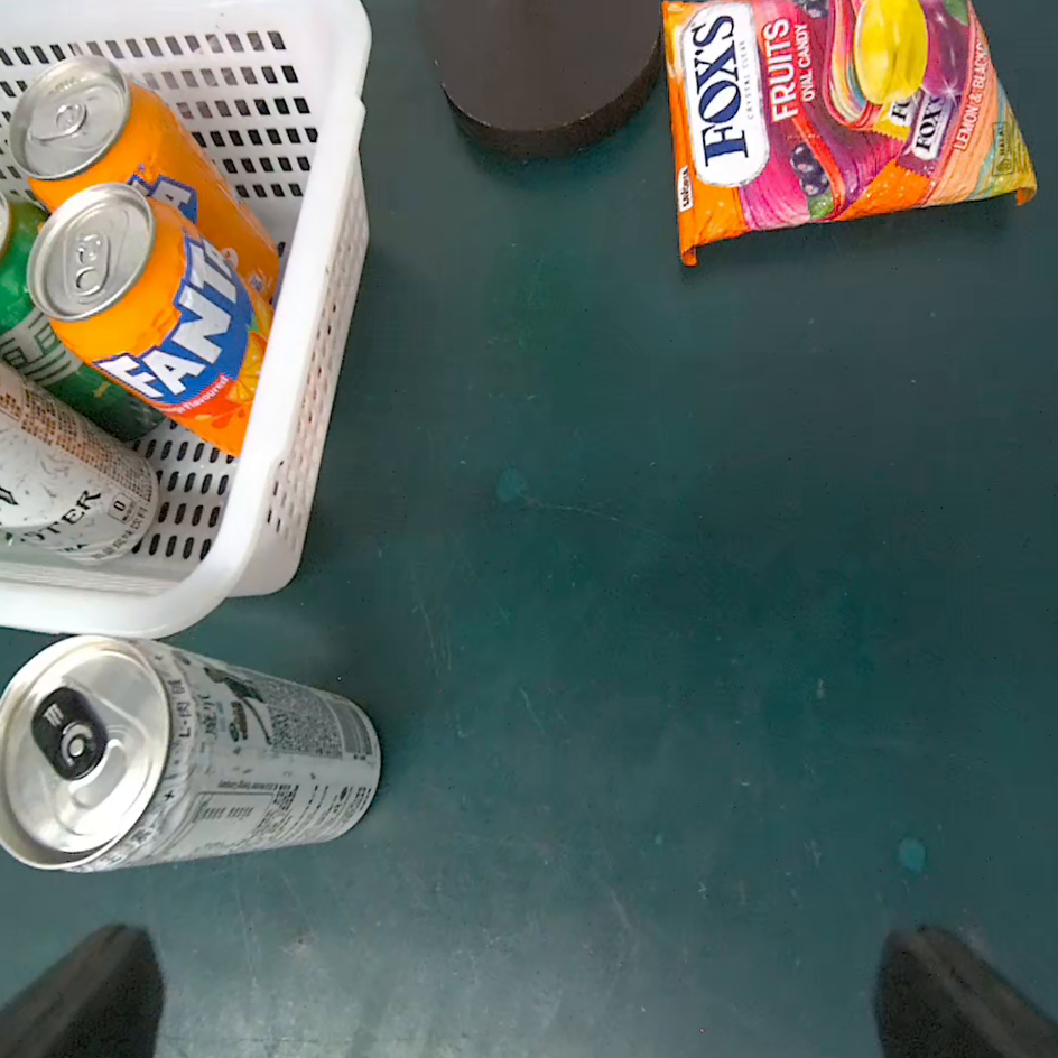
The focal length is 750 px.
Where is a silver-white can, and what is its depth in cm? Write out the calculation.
Position in the image: (155, 753)
Endpoints: (179, 650), (179, 859)
Apparent size = 859 - 650 = 209 px
Physical size ~ 5.5 cm
Depth = focal length * physical size / apparent size = 750 * 5.5 / 209 = 19.7 cm
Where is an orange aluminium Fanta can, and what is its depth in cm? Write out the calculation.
Position in the image: (147, 300)
Endpoints: (114, 380), (206, 241)
Apparent size = sqrt((206 - 114)**2 + (380 - 241)**2) = 167 px
Physical size ~ 6.2 cm
Depth = focal length * physical size / apparent size = 750 * 6.2 / 167 = 27.8 cm
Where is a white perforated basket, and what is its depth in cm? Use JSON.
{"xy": [251, 53], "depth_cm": 34.5}
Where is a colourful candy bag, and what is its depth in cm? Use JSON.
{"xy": [834, 91], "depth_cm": 34.7}
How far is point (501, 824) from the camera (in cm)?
31.3
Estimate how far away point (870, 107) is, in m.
0.341
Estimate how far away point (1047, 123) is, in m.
0.359
